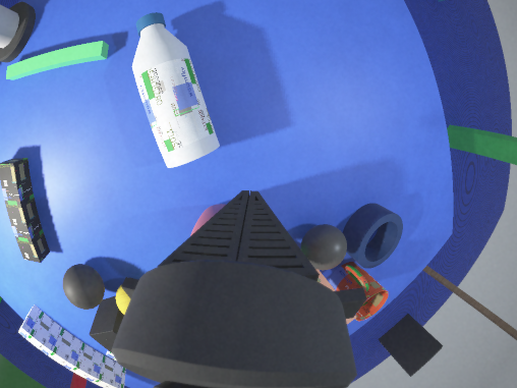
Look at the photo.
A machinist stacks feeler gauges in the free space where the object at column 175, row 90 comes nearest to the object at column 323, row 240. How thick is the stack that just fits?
~167 mm
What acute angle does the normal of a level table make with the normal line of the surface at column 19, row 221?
~1 degree
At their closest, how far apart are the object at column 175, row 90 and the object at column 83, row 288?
~195 mm
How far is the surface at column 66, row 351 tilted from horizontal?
~90 degrees
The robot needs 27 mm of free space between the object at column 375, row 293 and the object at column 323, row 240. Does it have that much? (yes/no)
yes
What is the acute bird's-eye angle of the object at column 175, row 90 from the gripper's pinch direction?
~71 degrees
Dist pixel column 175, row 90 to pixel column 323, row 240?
~240 mm
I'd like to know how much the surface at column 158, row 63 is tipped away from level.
~1 degree
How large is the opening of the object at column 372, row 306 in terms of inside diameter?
~69 mm
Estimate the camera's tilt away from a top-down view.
~25 degrees
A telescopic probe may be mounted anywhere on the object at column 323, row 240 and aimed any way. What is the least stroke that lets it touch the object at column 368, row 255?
~24 mm
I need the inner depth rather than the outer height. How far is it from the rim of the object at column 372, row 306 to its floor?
~90 mm
